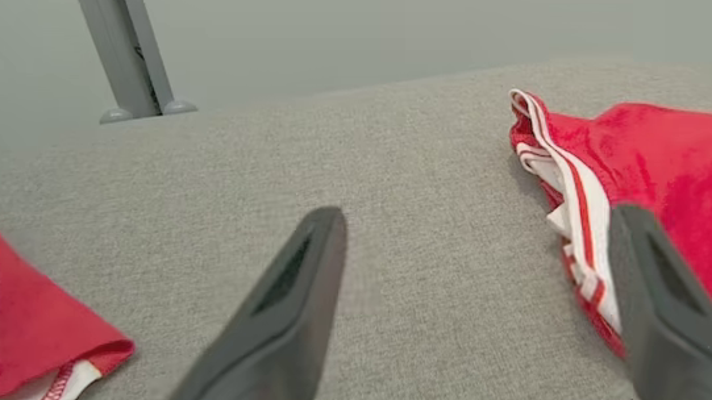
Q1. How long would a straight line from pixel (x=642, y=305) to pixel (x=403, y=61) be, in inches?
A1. roughly 28.4 inches

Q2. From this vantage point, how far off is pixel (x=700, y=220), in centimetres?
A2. Pixel (x=700, y=220) sits about 24.5 centimetres away.

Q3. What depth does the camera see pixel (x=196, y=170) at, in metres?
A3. Close to 0.377 metres.

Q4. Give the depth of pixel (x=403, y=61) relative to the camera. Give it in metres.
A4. Estimated at 0.781 metres.

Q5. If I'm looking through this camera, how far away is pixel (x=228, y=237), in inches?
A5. I'd estimate 12.4 inches.

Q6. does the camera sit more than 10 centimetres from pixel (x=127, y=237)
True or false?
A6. true

